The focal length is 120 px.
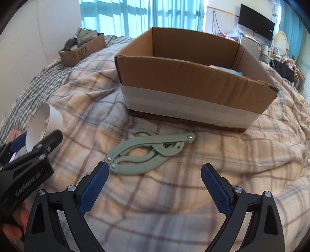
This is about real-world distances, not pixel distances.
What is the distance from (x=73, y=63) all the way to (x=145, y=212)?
23.78 inches

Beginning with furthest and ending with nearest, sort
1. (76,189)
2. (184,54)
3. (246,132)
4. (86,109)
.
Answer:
(184,54) → (86,109) → (246,132) → (76,189)

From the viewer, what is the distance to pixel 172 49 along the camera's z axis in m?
0.250

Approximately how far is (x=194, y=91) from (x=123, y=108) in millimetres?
117

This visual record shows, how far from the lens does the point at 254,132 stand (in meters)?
0.168

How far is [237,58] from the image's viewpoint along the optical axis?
20.8 cm

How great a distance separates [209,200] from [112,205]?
0.123 meters

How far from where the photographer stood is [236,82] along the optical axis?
4.09 inches

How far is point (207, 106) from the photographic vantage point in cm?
14.3

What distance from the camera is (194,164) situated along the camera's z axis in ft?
0.476

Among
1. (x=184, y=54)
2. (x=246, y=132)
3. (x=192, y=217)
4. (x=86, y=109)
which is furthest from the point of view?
(x=184, y=54)

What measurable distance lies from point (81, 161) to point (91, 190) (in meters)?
0.115

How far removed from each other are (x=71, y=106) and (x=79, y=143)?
0.234ft

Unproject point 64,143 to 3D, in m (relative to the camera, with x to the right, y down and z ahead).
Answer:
(-0.152, 0.028, 0.162)

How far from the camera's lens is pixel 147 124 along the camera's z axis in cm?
18.8

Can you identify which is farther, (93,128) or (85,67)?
(85,67)

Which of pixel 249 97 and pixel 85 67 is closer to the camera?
pixel 249 97

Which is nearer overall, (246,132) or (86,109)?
(246,132)

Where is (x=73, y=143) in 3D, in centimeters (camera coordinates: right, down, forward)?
(-13.9, 2.8, 17.2)

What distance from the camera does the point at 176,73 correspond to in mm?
117

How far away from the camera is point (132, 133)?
182mm

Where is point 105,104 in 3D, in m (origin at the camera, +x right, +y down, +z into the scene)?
(-0.093, -0.041, 0.214)

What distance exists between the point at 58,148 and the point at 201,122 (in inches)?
9.19
